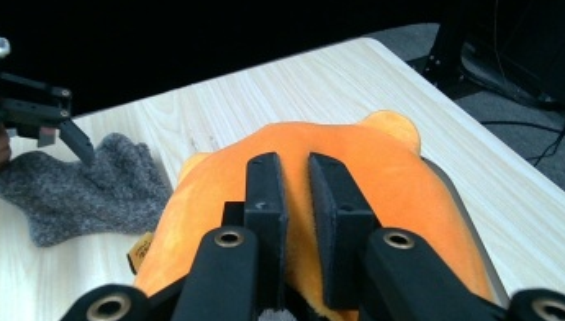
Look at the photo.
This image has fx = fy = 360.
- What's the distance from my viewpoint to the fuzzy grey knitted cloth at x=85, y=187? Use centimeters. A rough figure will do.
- 33cm.
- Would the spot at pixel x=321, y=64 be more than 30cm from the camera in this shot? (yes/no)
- Yes.
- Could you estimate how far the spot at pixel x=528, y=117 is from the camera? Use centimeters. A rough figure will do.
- 148cm.
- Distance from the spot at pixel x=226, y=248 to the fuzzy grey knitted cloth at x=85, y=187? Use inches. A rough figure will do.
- 13in.
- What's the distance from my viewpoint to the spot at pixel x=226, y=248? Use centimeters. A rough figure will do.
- 7cm.
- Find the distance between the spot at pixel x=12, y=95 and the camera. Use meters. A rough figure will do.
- 0.29m.
